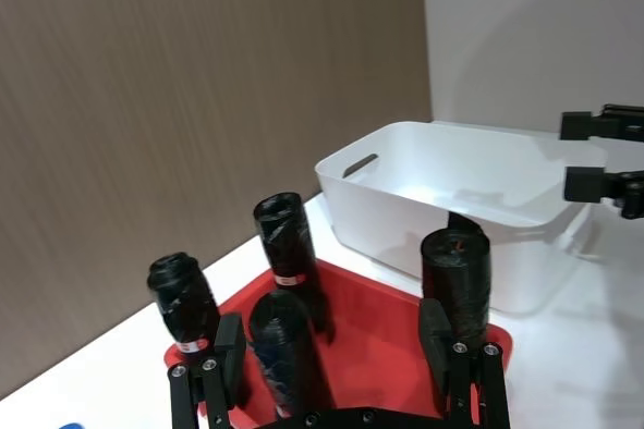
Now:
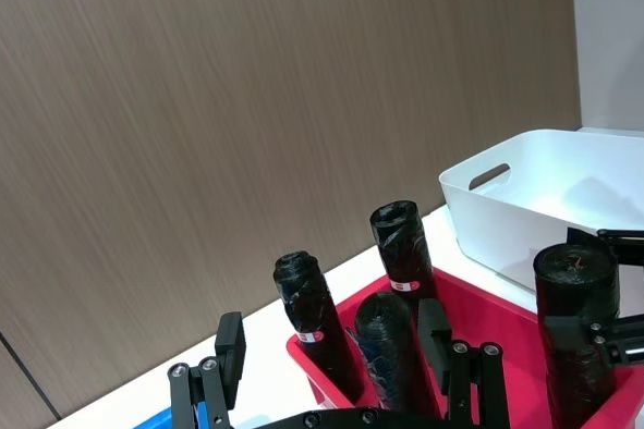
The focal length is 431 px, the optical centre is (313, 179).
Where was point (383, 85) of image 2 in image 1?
[257, 73]
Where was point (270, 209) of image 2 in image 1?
[136, 207]
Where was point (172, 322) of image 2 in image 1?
[14, 350]
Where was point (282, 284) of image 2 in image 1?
[159, 292]
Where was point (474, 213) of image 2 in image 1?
[350, 202]
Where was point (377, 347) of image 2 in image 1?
[275, 352]
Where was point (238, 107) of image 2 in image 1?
[93, 91]
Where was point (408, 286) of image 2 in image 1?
[293, 280]
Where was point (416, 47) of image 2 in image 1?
[290, 36]
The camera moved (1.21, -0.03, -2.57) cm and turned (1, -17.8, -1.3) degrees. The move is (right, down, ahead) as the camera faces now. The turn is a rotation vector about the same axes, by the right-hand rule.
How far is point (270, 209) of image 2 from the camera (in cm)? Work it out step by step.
In image 1: (136, 207)
Lens distortion: small
With the camera's turn undone = (136, 207) rotated by (-1, 17.8, 1.3) degrees = (278, 210)
Parallax in x = 278 − 270 = 8 px, too small to triangulate
Depth by eye ≈ 58.7 cm
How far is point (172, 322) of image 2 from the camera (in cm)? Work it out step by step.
In image 1: (14, 350)
Lens distortion: small
With the camera's turn undone = (14, 350) rotated by (-1, 17.8, 1.3) degrees = (177, 329)
Parallax in y = 329 − 322 = 7 px, too small to triangulate
Depth by eye ≈ 55.3 cm
